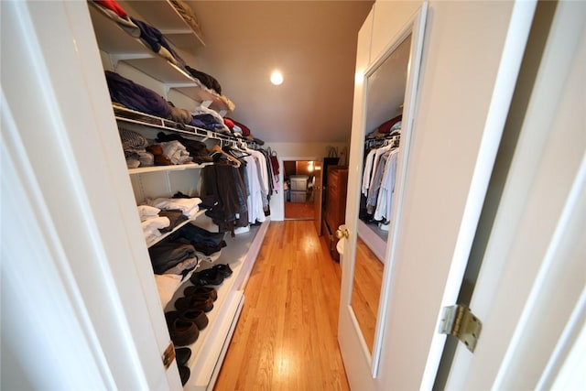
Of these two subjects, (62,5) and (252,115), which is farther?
(252,115)

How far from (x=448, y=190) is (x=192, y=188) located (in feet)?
6.25

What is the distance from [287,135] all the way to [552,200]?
3.27 m

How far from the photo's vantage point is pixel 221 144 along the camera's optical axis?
2.03m

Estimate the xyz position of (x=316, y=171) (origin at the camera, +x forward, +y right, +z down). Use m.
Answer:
(3.79, 0.49, -0.50)

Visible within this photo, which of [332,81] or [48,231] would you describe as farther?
[332,81]

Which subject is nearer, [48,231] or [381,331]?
[48,231]

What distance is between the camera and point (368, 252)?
0.97 metres

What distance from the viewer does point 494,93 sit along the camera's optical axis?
33 cm

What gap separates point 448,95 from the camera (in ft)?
1.38

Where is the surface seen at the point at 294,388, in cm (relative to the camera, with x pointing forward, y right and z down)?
(116, 1, 125)

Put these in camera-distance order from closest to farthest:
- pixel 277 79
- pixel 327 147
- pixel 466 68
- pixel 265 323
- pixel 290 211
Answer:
pixel 466 68, pixel 265 323, pixel 277 79, pixel 327 147, pixel 290 211

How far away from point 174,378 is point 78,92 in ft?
2.53

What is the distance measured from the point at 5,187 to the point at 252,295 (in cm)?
198

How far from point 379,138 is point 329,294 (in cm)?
167

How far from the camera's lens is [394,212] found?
0.65 metres

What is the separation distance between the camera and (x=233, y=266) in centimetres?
188

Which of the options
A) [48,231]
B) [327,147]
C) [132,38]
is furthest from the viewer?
[327,147]

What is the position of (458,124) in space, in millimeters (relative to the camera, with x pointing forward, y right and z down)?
(392, 360, -156)

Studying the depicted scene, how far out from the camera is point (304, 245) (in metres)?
2.92

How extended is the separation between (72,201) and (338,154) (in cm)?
365

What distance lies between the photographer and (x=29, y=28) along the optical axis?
25 centimetres

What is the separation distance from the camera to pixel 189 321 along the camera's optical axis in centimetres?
115
